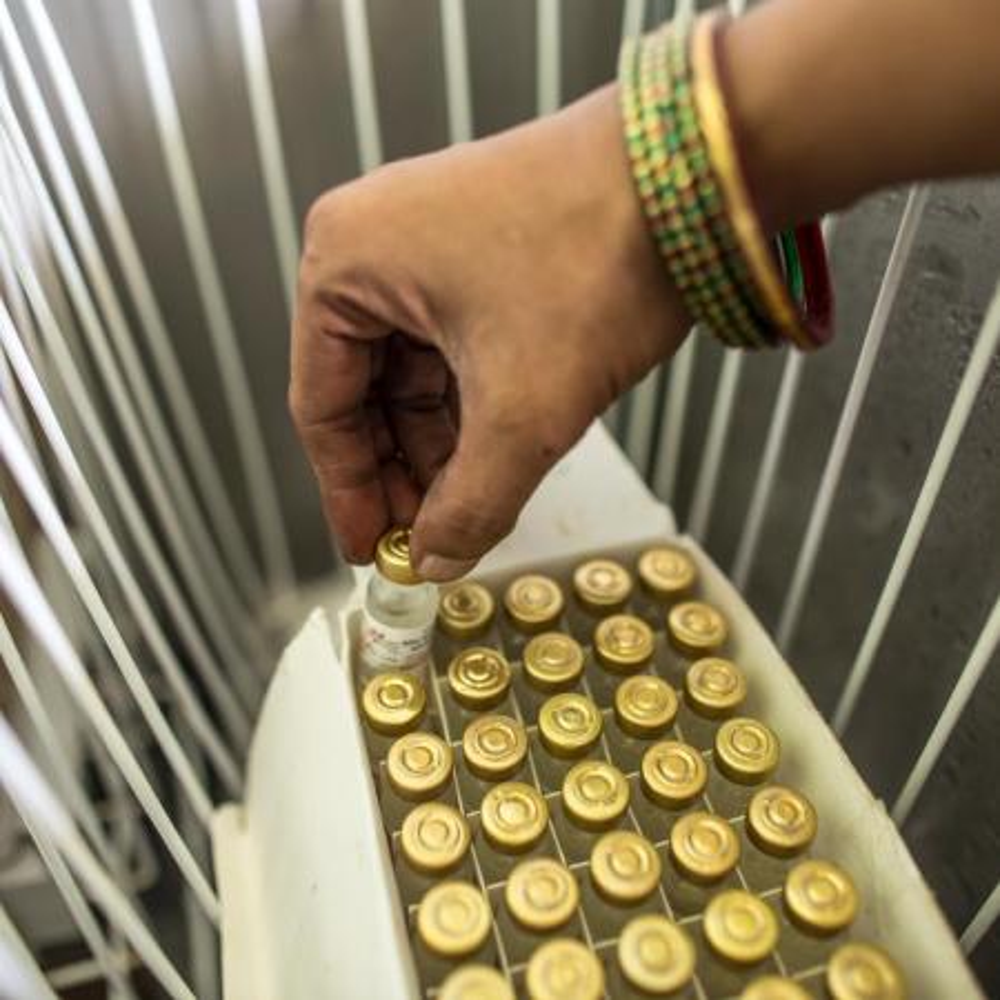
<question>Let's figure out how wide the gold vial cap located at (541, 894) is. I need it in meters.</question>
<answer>0.014 m</answer>
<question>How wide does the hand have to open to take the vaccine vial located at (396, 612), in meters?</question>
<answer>0.015 m</answer>
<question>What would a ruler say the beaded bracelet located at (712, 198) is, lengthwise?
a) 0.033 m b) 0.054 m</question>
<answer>b</answer>
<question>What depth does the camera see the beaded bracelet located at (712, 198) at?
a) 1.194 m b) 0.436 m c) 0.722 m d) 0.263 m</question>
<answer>d</answer>
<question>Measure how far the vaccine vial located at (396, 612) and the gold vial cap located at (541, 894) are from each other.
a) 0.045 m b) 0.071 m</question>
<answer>b</answer>
